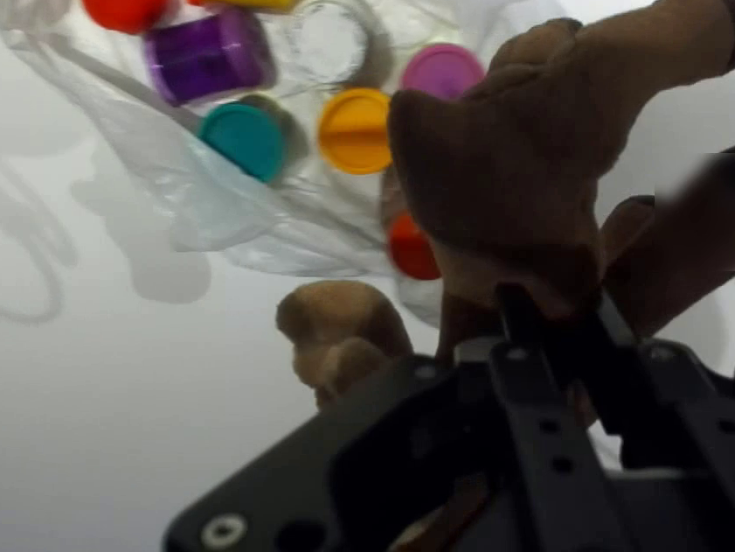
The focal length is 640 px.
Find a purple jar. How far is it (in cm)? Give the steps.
Location: (204, 54)
Opposite edges: (149, 68), (265, 43)
Span in the image = √((265 − 149)² + (68 − 43)²) = 119 px
Physical span ≈ 6.7 cm
Depth = focal length × physical span ÷ span in the image = 640 × 6.7 ÷ 119 = 36.0 cm
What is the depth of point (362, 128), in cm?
37.6
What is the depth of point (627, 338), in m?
0.138
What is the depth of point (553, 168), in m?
0.141
